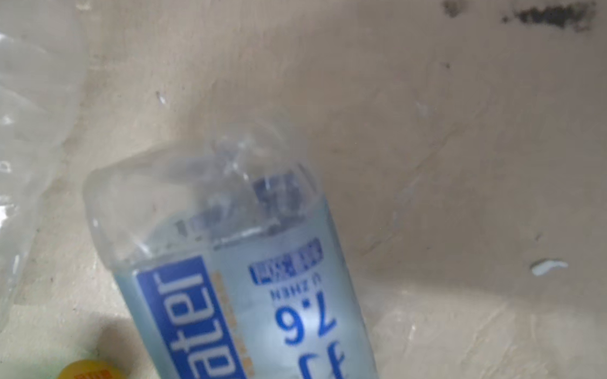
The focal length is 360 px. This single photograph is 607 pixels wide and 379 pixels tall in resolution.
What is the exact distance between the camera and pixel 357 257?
0.133 m

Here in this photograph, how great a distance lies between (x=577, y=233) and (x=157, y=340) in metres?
0.134

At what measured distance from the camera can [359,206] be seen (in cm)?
13.0

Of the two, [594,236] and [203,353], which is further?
[594,236]

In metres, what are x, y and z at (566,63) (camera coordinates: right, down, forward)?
(0.077, -0.034, 0.119)

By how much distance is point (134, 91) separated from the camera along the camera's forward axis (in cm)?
12.5

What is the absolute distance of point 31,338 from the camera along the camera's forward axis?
0.479 feet

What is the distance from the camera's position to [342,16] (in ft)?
0.389

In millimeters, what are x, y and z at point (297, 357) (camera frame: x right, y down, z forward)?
(-2, 36, 80)

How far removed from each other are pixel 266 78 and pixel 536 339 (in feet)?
0.423

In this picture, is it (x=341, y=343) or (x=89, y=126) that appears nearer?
(x=341, y=343)

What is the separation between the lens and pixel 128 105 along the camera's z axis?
0.412 ft

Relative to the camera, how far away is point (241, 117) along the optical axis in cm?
12.5

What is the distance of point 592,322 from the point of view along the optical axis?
134 millimetres

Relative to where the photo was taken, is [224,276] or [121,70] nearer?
[224,276]

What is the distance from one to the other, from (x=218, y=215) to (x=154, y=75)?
0.235 feet

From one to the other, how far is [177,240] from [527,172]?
11.2 centimetres
